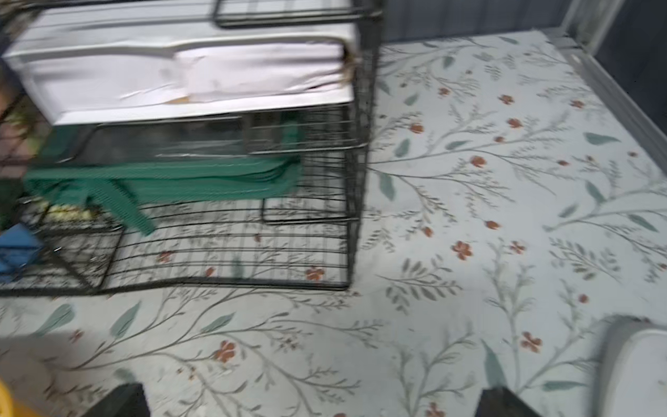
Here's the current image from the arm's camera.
Operator: What depth does the camera see pixel [557, 43] at?
Robot: 0.501 meters
Operator: closest to cam between pixel [584, 199] and pixel [50, 184]?
Robot: pixel [50, 184]
Operator: What distance is pixel [6, 99] from the camera at?
Robot: 0.234 meters
Operator: Q: distance between pixel [392, 238] and pixel [6, 99]?
Robot: 0.308 meters
Operator: Which one is more in the foreground, pixel [204, 327] or pixel [392, 238]?
Robot: pixel [204, 327]
Operator: How far is pixel [441, 266] from where the picture was taken?
Robot: 0.301 meters
